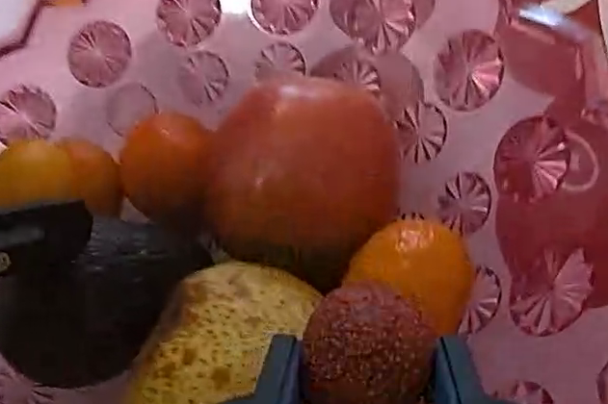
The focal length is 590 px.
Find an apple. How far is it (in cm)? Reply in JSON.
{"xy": [303, 172], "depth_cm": 17.1}
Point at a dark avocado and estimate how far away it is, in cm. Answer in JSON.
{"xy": [86, 307], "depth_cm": 16.3}
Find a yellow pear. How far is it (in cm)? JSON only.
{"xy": [211, 355], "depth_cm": 13.7}
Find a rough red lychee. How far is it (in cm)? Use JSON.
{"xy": [367, 360], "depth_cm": 10.9}
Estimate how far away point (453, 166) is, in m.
0.205
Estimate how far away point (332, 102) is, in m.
0.181
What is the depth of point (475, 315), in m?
0.178
